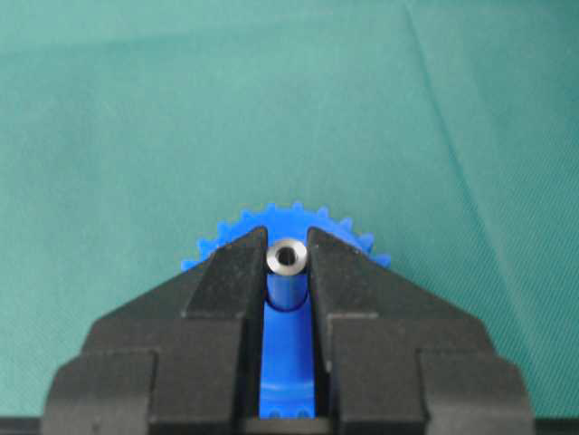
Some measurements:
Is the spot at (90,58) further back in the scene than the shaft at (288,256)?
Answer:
Yes.
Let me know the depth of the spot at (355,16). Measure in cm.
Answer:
Maybe 29.5 cm.
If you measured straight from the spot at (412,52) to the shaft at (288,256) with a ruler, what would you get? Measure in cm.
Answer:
Looks like 17.5 cm.
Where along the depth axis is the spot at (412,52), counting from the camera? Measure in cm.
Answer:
28.4 cm or so.
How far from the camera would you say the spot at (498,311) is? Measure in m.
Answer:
Roughly 0.222 m.
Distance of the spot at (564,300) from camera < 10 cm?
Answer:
No.
